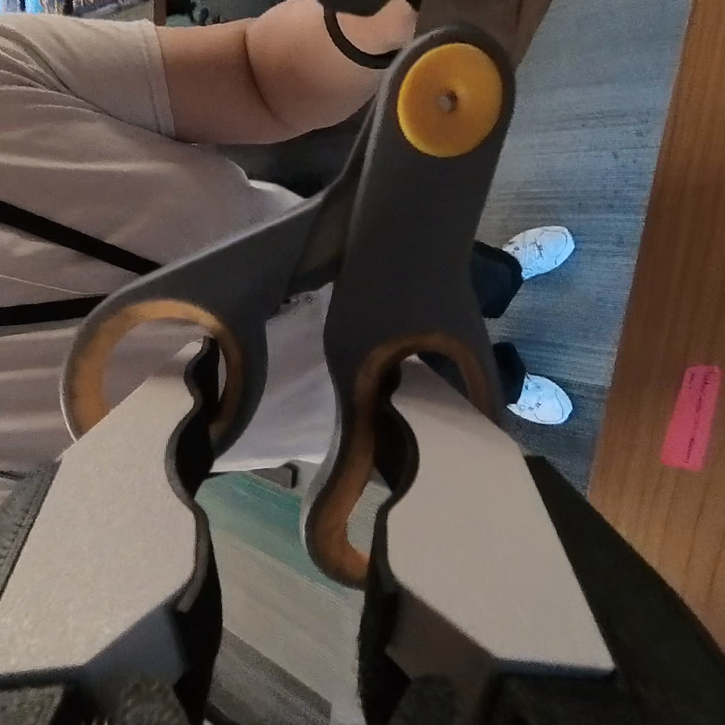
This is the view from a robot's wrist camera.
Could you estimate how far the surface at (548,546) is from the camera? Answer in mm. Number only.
80

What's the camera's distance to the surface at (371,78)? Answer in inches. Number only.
15.8

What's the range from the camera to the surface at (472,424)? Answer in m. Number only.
0.103

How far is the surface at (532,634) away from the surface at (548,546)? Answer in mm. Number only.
15

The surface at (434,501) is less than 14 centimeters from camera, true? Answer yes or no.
yes

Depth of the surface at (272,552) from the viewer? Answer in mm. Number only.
2161

